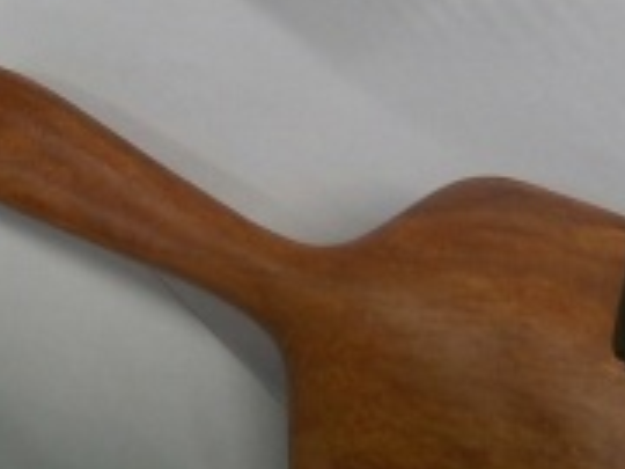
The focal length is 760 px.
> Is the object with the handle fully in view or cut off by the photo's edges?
Cut off by the edges
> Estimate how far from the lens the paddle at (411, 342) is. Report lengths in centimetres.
14.0 centimetres from the camera.
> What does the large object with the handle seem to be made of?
It seems to be made of wood.
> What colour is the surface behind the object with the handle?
The surface is light grey.
